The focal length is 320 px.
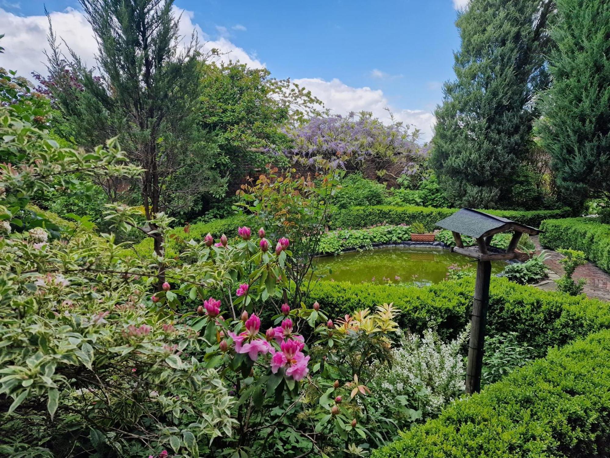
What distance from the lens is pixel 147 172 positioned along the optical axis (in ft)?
15.5

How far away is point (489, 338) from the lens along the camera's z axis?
3.56 metres

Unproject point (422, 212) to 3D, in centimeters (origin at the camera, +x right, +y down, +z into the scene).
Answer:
(394, -56, 1073)

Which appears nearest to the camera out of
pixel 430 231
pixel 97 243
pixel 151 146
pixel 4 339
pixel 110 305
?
pixel 4 339

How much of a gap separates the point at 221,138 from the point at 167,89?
186 inches

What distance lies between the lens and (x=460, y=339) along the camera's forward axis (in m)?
3.03

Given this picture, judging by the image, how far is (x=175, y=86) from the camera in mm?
4934

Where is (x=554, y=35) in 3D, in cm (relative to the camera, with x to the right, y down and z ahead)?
(643, -498, 823)

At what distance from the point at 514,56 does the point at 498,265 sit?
26.9 ft

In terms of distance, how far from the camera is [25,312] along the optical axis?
1185 millimetres

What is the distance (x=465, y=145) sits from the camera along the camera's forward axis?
11.8 meters

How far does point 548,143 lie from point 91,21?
34.5 feet

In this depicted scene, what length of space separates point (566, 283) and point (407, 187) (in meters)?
10.4

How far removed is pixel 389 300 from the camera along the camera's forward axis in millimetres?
3619

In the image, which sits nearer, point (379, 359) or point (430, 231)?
point (379, 359)

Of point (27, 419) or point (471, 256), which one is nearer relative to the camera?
point (27, 419)

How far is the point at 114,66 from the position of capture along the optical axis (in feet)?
14.8

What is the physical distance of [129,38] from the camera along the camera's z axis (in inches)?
178

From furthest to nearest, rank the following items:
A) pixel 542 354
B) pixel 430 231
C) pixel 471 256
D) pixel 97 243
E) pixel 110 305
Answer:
1. pixel 430 231
2. pixel 542 354
3. pixel 471 256
4. pixel 97 243
5. pixel 110 305

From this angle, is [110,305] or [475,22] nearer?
[110,305]

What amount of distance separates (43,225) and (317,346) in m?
2.01

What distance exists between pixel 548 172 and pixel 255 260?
15582mm

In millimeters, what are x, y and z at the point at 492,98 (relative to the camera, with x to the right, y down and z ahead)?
(6656, -4631, 11359)
